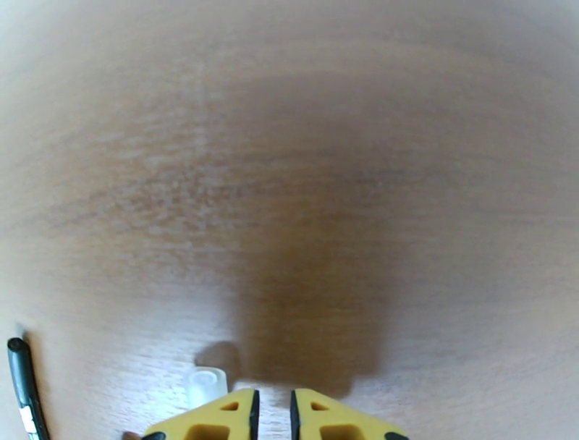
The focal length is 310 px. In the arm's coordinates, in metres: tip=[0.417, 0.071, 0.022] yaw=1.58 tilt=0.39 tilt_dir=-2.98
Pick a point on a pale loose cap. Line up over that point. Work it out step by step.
Pale loose cap: pixel (205, 381)
Where the gripper would land: (290, 378)
Offset right in the picture ≈ -0.030 m
Offset up in the picture ≈ -0.001 m
Picture right, in the arm's axes = (cos(yaw), sin(yaw)) = (cos(1.58), sin(1.58)) = (-0.009, 1.000)
Picture up, in the arm's axes = (-sin(yaw), cos(yaw)) = (-1.000, -0.009)
Move = offset right * picture right + offset up * picture up = -0.030 * (-0.009, 1.000) + (-0.001) * (-1.000, -0.009) = (0.001, -0.030) m
Target = tip + move = (0.417, 0.071) + (0.001, -0.030) = (0.418, 0.041) m
Distance to move = sqrt(0.001^2 + (-0.030)^2) = 0.030 m
Lined up to begin with (within 0.02 m)? 0.030 >= 0.02, so no
